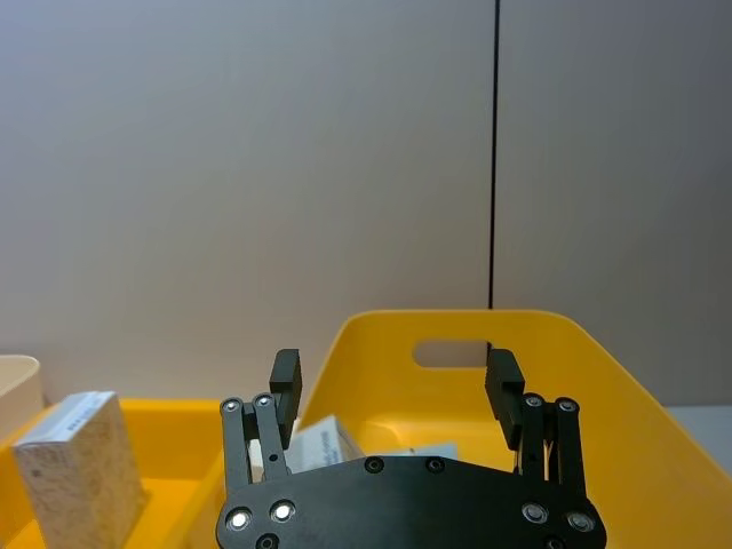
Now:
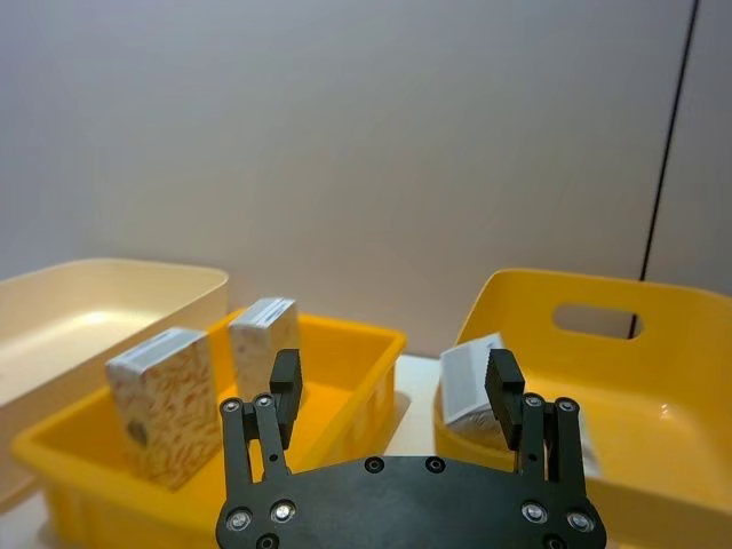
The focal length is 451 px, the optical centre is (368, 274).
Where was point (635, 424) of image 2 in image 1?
[502, 454]
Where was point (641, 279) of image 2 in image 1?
[490, 307]
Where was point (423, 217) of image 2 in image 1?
[267, 269]
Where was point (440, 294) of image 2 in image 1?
[297, 348]
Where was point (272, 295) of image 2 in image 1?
[103, 375]
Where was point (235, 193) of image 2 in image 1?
[37, 261]
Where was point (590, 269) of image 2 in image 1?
[442, 303]
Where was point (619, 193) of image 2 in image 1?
[457, 227]
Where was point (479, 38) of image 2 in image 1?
[301, 79]
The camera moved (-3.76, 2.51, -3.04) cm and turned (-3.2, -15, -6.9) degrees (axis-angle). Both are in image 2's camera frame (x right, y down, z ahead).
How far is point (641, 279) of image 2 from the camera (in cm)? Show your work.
Same point in image 1: (490, 307)
Lens distortion: small
With the camera's turn undone = (490, 307) rotated by (3.2, 15, 6.9) degrees = (625, 308)
Shift in y = 308 − 279 = 29 px
Pixels from centre = 308 − 274 = 34 px
Depth = (focal length × move down − pixels from centre × move ahead) ÷ shift = (451 × 2.51 − 34 × (-3.04)) ÷ 29 = (1132.01 − (-103.36)) ÷ 29 = 1235.37 ÷ 29 = 42.6 cm
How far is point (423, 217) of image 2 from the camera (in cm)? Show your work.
Same point in image 1: (267, 269)
Lens distortion: small
With the camera's turn undone = (267, 269) rotated by (3.2, 15, 6.9) degrees = (389, 239)
Shift in x = 389 − 423 = -34 px
Pixels from centre = 389 − 368 = 21 px
Depth = (focal length × move right − pixels from centre × move ahead) ÷ shift = (451 × (-3.76) − 21 × (-3.04)) ÷ (-34) = (-1695.76 − (-63.84)) ÷ (-34) = -1631.92 ÷ (-34) = 48.0 cm
